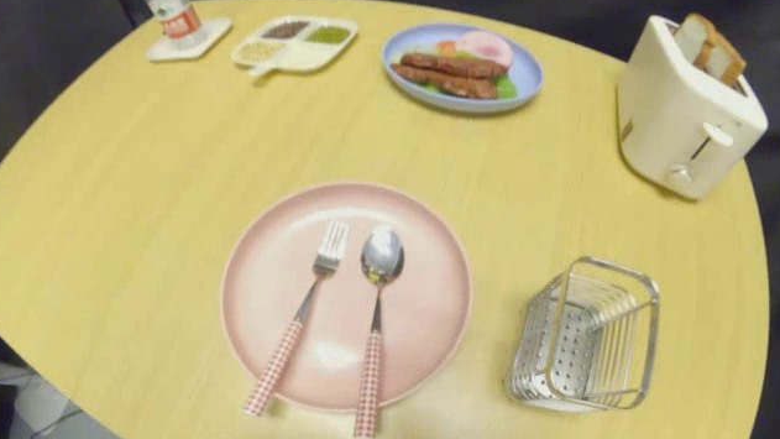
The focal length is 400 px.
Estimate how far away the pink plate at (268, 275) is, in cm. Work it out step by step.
Real span ≈ 19.4 cm
Opposite edges: (221, 296), (470, 296)
Span in the image = 470 - 221 = 249 px
Depth = focal length * real span / span in the image = 400 * 19.4 / 249 = 31.2 cm
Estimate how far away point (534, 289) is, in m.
0.306
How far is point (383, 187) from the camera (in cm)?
32.7
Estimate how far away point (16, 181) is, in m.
0.420
